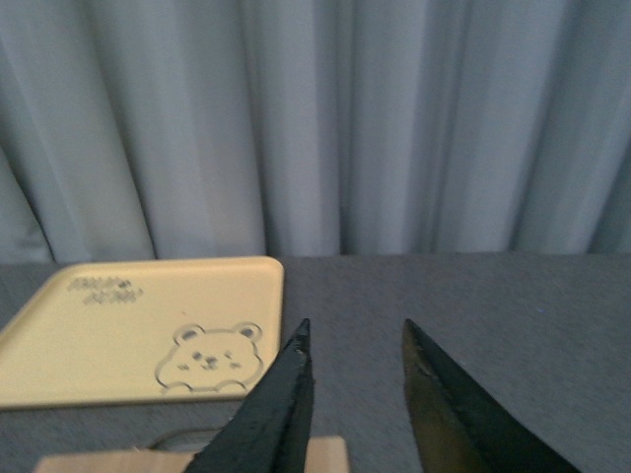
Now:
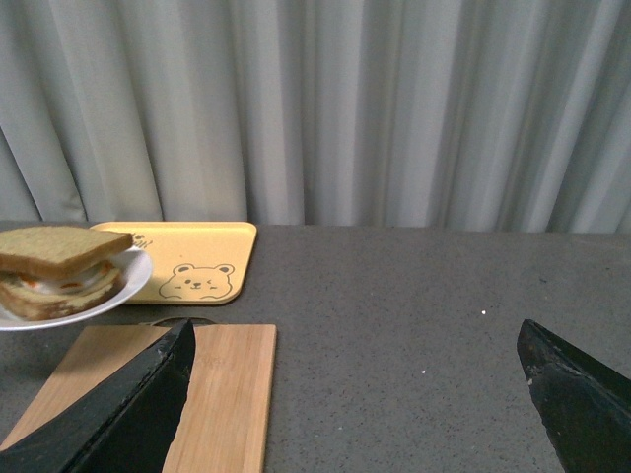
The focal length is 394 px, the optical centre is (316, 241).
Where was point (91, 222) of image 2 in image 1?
[59, 263]
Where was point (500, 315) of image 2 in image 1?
out of view
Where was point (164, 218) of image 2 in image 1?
[156, 254]
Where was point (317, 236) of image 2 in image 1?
[363, 272]
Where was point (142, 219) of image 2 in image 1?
[127, 257]
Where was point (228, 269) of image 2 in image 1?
[252, 332]
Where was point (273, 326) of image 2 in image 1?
[340, 440]
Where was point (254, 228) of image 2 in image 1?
[279, 264]
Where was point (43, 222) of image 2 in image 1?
out of view
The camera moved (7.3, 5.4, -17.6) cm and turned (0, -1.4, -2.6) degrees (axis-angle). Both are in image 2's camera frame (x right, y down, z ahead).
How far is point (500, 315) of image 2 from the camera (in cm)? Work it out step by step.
In image 1: out of view, so can't triangulate
Depth by eye ≈ 52.5 cm
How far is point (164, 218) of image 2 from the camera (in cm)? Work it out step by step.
In image 1: (156, 254)
Lens distortion: small
Corrected for the turn = (156, 254) rotated by (0, 1.4, 2.6) degrees = (167, 247)
Disparity in y = 247 - 218 = 29 px
Pixels from centre = 247 - 241 = 6 px
Depth = (focal length × move down - pixels from centre × move ahead) / disparity = (394 × 5.4 - 6 × (-17.6)) / 29 = (2127.6 - (-105.6)) / 29 = 2233.2 / 29 = 77.0 cm
